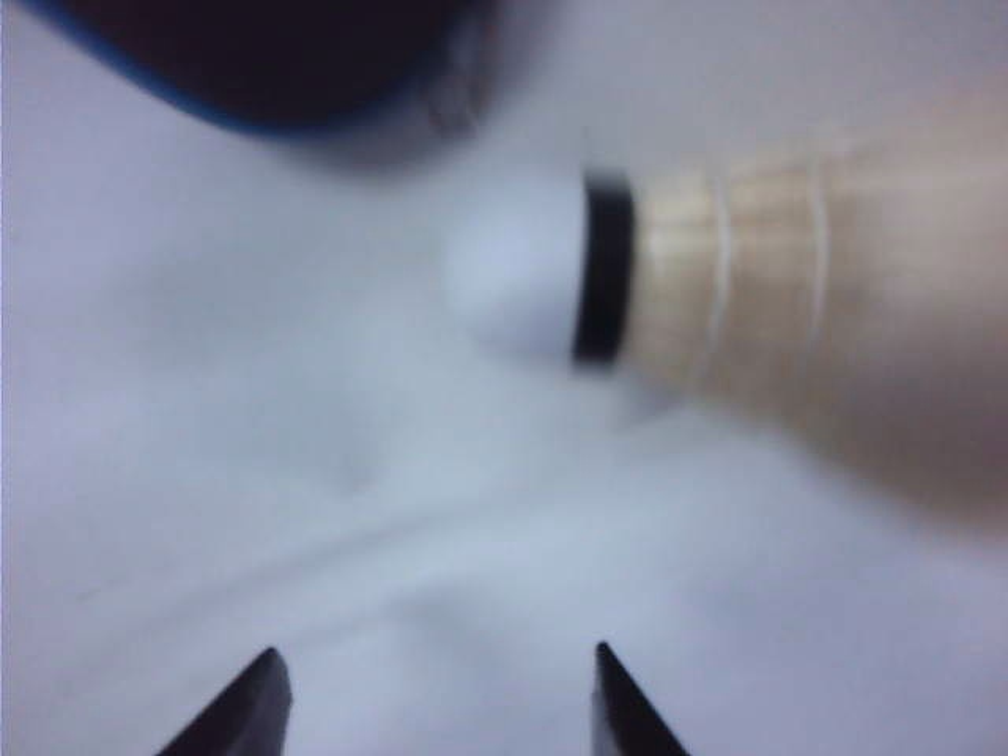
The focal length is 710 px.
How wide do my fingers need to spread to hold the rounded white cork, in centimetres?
2.3
